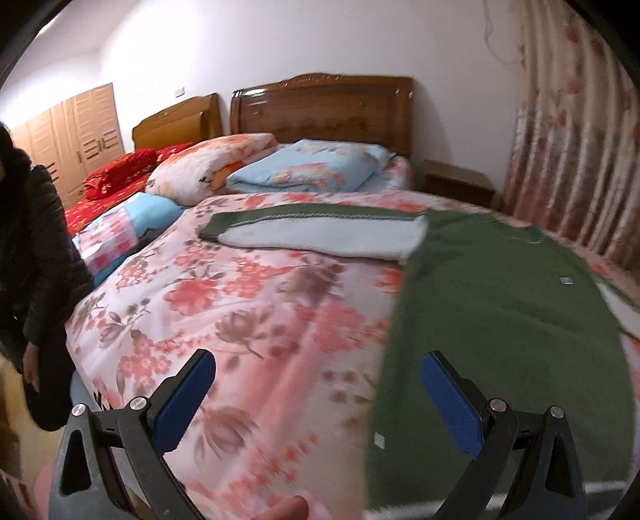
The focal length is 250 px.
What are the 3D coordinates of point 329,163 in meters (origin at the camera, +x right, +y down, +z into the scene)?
(0.048, -0.462, 0.910)

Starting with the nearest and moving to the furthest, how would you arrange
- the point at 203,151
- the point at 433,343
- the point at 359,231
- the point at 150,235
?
the point at 433,343 < the point at 359,231 < the point at 150,235 < the point at 203,151

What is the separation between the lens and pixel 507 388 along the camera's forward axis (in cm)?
14.7

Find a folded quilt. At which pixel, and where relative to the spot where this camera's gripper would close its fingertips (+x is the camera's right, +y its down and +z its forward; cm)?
(211, 165), offset (-47.4, -54.3, 81.8)

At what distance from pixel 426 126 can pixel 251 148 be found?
46.43 inches

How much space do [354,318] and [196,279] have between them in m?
0.23

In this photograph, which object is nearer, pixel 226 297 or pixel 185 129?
pixel 226 297

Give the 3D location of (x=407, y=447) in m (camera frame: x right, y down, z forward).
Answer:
(0.062, 0.117, 0.132)

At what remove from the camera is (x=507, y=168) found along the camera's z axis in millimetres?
1209

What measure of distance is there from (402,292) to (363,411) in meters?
0.13

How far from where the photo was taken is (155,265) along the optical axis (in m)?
0.35

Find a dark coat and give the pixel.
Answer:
[36,255]

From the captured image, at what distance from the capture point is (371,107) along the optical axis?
134.4 cm

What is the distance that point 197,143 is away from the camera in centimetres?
196.1

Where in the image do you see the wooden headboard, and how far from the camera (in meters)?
(320, 108), 1.475 meters

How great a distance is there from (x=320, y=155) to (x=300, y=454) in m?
1.09

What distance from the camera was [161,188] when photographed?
1014 millimetres

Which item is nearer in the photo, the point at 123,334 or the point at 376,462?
the point at 376,462

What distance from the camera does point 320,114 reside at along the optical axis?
149.8 centimetres

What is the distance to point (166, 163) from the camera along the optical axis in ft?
3.47
